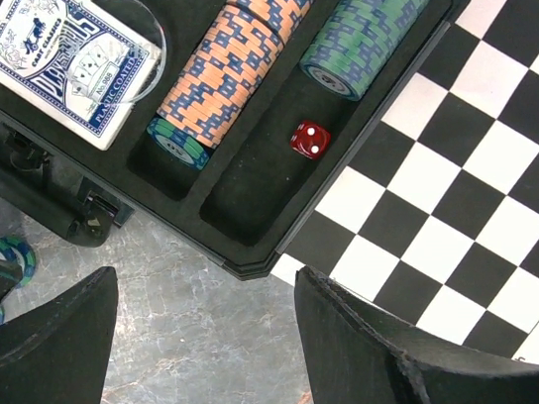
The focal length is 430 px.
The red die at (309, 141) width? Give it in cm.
2.1
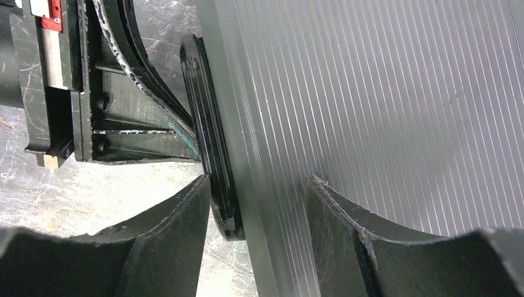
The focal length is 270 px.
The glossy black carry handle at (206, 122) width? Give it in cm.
1.6
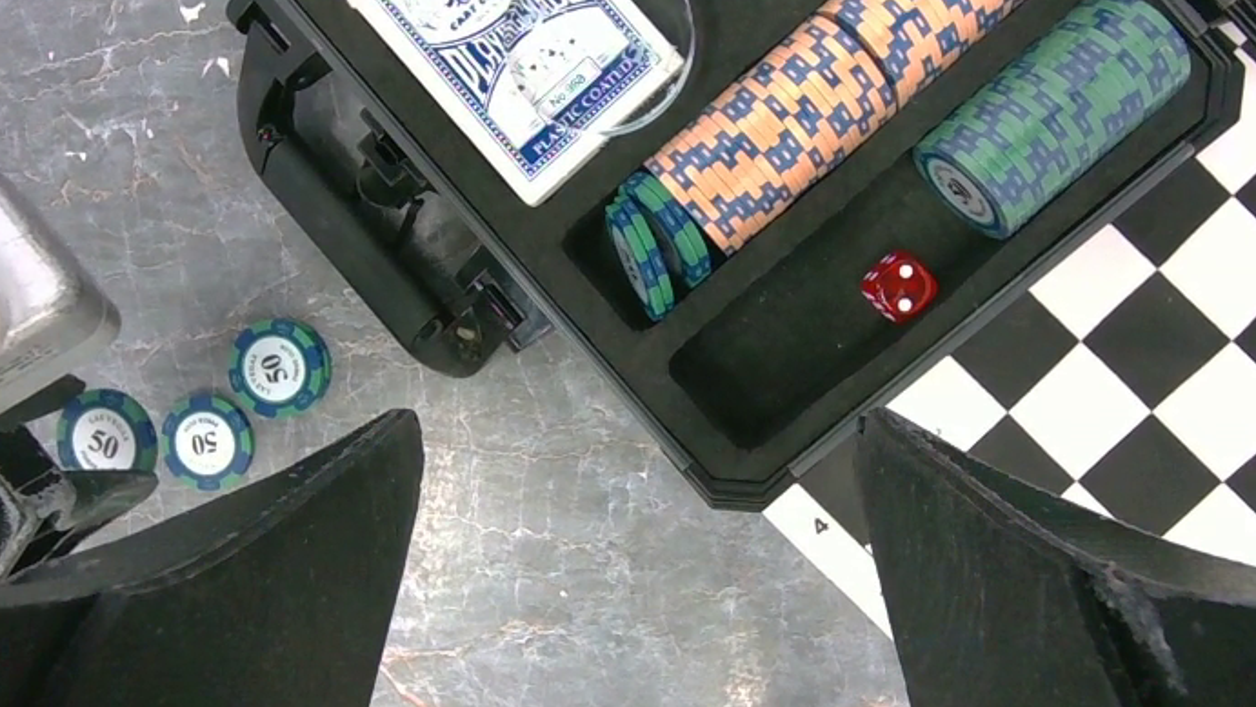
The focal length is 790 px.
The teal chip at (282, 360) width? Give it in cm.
4.3
